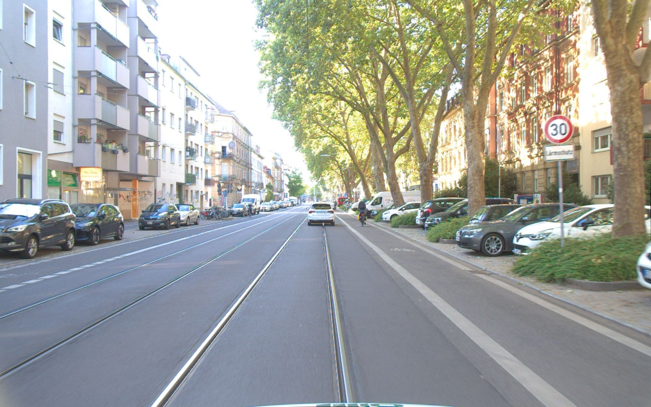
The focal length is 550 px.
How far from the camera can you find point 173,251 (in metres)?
16.5

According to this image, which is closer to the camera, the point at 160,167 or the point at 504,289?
the point at 504,289

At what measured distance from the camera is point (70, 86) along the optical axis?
32694mm

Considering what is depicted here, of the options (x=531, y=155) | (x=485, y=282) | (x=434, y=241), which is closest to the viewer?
(x=485, y=282)

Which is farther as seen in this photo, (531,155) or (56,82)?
(531,155)

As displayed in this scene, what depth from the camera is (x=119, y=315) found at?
728cm

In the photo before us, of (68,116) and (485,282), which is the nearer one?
(485,282)

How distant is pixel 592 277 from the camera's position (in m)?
9.94

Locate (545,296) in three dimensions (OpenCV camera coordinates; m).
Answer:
(3.65, 1.56, 9.31)

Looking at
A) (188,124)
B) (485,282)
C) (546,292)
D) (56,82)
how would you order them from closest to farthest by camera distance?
(546,292) → (485,282) → (56,82) → (188,124)

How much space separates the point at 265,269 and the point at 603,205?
8731 millimetres

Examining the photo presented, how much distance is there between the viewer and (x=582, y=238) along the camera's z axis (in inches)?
465

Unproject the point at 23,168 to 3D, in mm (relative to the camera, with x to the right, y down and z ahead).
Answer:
(-16274, -1592, 28983)

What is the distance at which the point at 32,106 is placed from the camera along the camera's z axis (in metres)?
28.4

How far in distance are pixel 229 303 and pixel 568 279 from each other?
253 inches

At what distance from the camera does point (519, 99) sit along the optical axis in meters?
46.2

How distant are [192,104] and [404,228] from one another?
38.1m

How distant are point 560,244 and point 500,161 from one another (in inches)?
1337

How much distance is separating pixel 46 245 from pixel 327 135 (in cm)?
5578

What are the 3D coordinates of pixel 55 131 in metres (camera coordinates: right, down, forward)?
(-15.58, -3.70, 30.95)

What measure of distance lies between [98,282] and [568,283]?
8.86m

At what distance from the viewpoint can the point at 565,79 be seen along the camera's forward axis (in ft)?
125

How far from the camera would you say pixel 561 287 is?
10.1m
